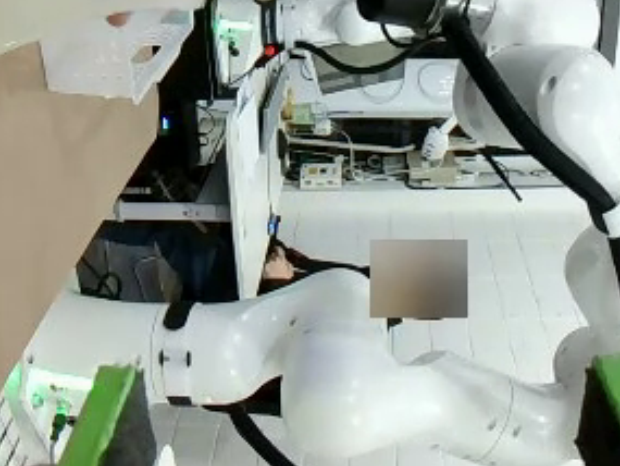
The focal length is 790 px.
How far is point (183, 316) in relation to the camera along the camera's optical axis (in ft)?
2.76

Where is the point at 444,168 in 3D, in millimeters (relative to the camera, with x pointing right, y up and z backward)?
(875, 413, -5065)

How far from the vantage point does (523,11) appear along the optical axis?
65.5 centimetres

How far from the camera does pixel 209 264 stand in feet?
7.93

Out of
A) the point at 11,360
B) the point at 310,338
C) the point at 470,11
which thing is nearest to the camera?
the point at 11,360

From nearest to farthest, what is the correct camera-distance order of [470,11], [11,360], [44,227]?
[11,360] → [44,227] → [470,11]

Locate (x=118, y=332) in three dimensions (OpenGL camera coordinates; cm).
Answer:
(-20.7, -10.9, -83.6)

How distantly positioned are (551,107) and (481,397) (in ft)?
1.10

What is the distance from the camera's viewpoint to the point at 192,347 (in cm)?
82.1

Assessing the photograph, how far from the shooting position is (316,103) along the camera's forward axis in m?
3.13

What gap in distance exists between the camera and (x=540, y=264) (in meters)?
4.40

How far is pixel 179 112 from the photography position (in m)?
2.67

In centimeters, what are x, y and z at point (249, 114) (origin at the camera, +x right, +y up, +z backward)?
(-16.0, 30.5, -202.3)

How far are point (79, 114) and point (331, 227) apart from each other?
163.76 inches

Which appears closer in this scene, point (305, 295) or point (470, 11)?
point (470, 11)

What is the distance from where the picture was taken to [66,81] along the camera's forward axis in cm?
57.9

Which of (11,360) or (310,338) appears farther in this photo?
(310,338)

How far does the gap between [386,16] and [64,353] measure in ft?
1.62

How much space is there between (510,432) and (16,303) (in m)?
0.51

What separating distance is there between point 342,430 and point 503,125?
337 millimetres

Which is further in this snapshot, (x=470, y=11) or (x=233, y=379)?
(x=233, y=379)

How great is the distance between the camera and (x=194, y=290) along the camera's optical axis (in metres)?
2.45

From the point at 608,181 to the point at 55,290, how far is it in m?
0.45
